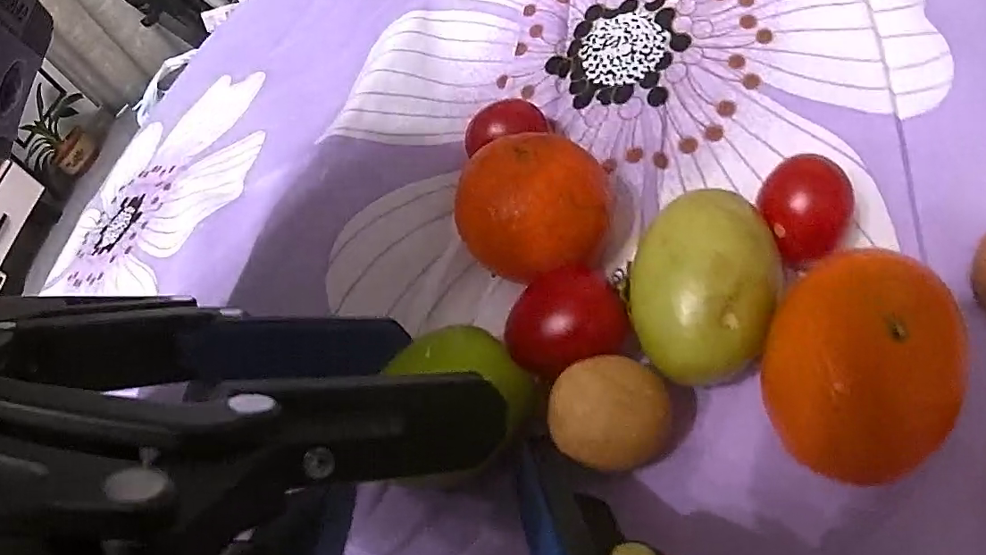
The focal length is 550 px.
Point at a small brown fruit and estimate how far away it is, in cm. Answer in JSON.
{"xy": [610, 409], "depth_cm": 10.3}
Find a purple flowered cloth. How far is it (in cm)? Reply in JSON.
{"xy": [709, 10], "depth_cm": 15.1}
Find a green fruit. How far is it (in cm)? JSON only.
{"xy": [705, 281], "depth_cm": 9.9}
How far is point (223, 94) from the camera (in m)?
0.330
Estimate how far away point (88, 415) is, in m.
0.063
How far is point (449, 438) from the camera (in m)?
0.097
